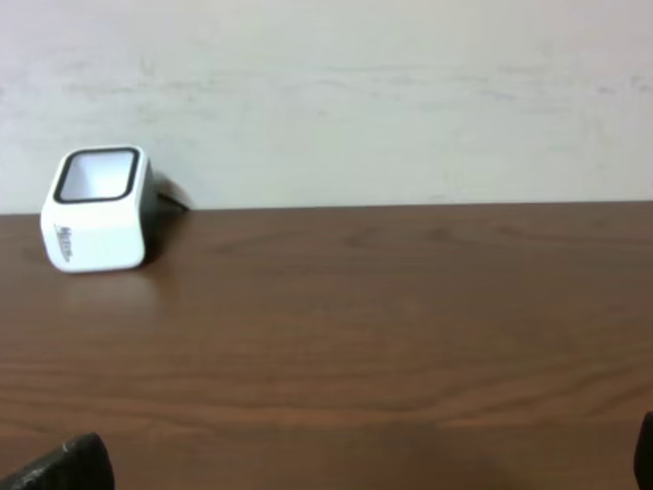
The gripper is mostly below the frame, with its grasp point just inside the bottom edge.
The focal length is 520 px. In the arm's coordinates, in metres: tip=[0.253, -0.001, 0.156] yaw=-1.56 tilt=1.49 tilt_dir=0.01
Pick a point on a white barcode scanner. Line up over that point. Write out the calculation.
White barcode scanner: at (100, 208)
Spot straight below the gripper: below the image
Gap right in the image ≈ -0.237 m
Gap up in the image ≈ 0.370 m
Image right, in the arm's axes = (cos(yaw), sin(yaw)) = (cos(-1.56), sin(-1.56)) = (0.011, -1.000)
Image up, in the arm's axes = (-sin(yaw), cos(yaw)) = (1.000, 0.011)
Move = gap right × image right + gap up × image up = -0.237 × (0.011, -1.000) + 0.370 × (1.000, 0.011) = (0.367, 0.241) m
Goal = tip + move = (0.253, -0.001) + (0.367, 0.241) = (0.620, 0.240) m
Length of the move = √(0.367² + 0.241²) = 0.439 m
Lined up before the move (within 0.02 m)? 0.439 ≥ 0.02, so no
